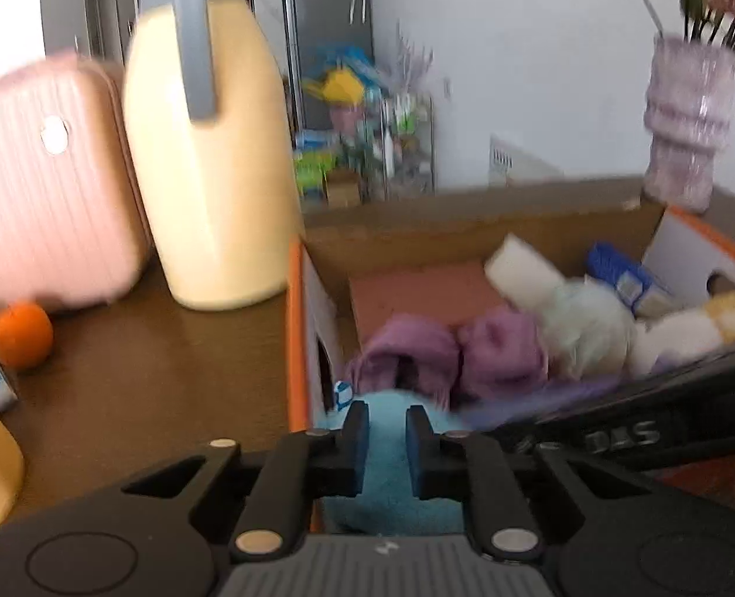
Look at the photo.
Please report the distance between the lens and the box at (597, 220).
32.3 cm
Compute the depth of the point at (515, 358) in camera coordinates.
21.6 cm
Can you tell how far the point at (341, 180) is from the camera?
215.3 cm
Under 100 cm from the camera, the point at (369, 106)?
No
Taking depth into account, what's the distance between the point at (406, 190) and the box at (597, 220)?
182.1 cm
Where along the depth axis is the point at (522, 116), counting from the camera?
123.5 cm
